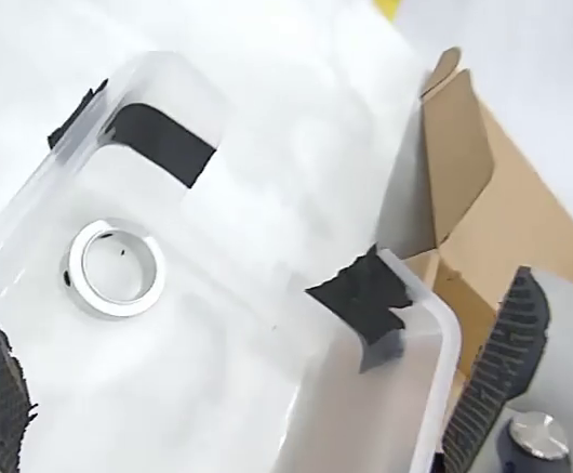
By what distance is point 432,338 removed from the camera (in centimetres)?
25.8

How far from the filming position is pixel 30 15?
0.274 m

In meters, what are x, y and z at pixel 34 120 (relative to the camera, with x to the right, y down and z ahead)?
(-0.126, -0.056, 0.257)

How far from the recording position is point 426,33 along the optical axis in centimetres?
186.7

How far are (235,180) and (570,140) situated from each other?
2.395 meters

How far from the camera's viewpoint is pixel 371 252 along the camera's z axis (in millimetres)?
239

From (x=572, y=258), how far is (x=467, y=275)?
0.308m

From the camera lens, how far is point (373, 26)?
0.470 metres

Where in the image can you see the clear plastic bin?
(351,433)

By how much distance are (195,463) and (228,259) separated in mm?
114

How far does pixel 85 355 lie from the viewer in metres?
0.238

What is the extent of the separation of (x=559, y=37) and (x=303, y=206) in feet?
9.107

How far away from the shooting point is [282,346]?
1.009ft

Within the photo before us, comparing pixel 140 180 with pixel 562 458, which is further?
pixel 140 180

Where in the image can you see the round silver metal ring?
(111, 267)

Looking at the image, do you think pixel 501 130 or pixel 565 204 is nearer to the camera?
pixel 501 130

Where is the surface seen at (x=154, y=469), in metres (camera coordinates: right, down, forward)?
(-0.067, 0.113, 0.240)

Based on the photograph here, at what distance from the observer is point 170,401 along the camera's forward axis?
0.838ft

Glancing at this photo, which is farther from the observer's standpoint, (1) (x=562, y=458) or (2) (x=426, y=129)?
(2) (x=426, y=129)
